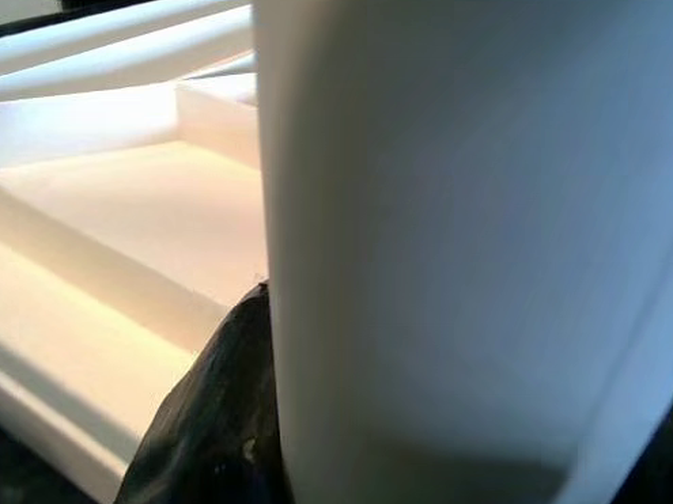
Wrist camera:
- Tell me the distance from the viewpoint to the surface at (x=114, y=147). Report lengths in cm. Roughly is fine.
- 29 cm
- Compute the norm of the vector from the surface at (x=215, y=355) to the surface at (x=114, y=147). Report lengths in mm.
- 254 mm
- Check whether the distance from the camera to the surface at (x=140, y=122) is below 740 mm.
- yes
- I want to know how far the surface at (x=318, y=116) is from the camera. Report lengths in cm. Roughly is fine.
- 5 cm
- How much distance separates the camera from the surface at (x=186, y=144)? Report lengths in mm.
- 302 mm
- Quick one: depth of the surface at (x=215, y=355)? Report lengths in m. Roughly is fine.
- 0.07 m
